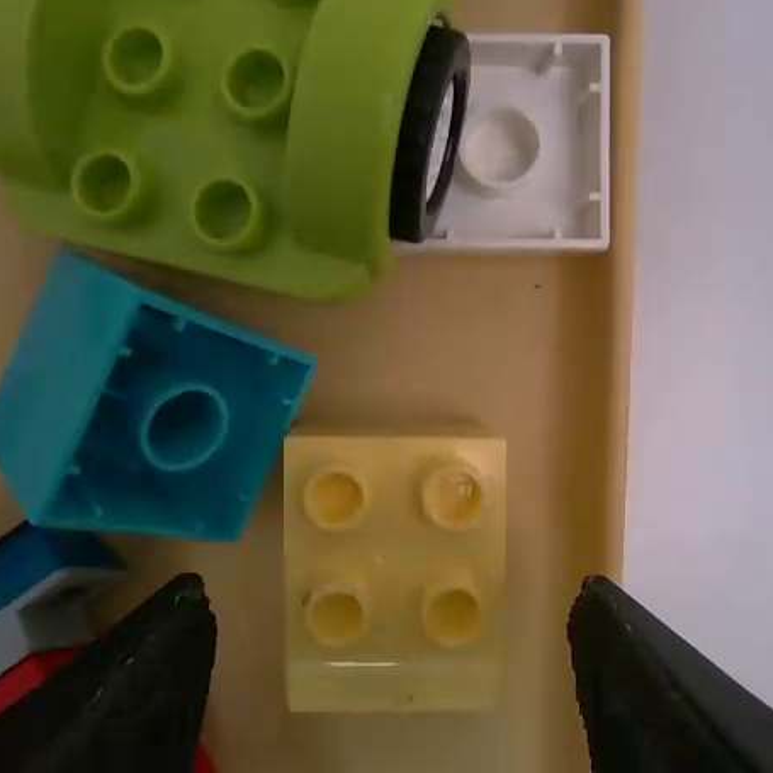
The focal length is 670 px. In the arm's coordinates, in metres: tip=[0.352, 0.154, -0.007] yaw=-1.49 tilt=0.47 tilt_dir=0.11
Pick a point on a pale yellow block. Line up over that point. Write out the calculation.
Pale yellow block: pixel (396, 544)
Going straight down, the gripper lands at: (390, 609)
Gap right in the picture ≈ 0.001 m
Gap up in the picture ≈ 0.010 m
Picture right, in the arm's axes = (cos(yaw), sin(yaw)) = (cos(-1.49), sin(-1.49)) = (0.081, -0.997)
Picture up, in the arm's axes = (-sin(yaw), cos(yaw)) = (0.997, 0.081)
Move = gap right · picture right + gap up · picture up = 0.001 · (0.081, -0.997) + 0.010 · (0.997, 0.081) = (0.010, 0.000) m
New position = tip + move = (0.352, 0.154) + (0.010, 0.000) = (0.362, 0.154) m
Distance to move = √(0.010² + 0.000²) = 0.010 m
Lined up before moving (within 0.02 m)? 0.010 < 0.02, so yes
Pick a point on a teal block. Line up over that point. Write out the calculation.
Teal block: pixel (63, 401)
Going straight down, the gripper lands at: (390, 609)
Gap right in the picture ≈ -0.043 m
Gap up in the picture ≈ 0.031 m
Picture right, in the arm's axes = (cos(yaw), sin(yaw)) = (cos(-1.49), sin(-1.49)) = (0.081, -0.997)
Picture up, in the arm's axes = (-sin(yaw), cos(yaw)) = (0.997, 0.081)
Move = gap right · picture right + gap up · picture up = -0.043 · (0.081, -0.997) + 0.031 · (0.997, 0.081) = (0.027, 0.045) m
New position = tip + move = (0.352, 0.154) + (0.027, 0.045) = (0.379, 0.199) m
Distance to move = √(0.027² + 0.045²) = 0.052 m
Lined up before moving (within 0.02 m)? 0.052 ≥ 0.02, so no
